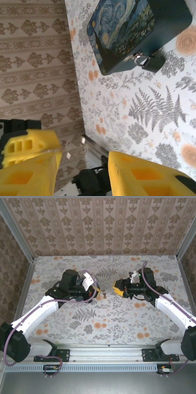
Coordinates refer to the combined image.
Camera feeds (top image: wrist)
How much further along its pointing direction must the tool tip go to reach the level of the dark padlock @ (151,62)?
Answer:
0.214 meters in the pointing direction.
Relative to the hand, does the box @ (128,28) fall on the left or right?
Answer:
Right, I think.
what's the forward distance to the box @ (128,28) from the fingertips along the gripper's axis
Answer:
About 0.204 meters along the axis.
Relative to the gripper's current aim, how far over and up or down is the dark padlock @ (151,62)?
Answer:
Jog 0.128 meters right and 0.009 meters up.
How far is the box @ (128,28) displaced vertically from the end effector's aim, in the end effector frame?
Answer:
0.065 meters up relative to the gripper axis.
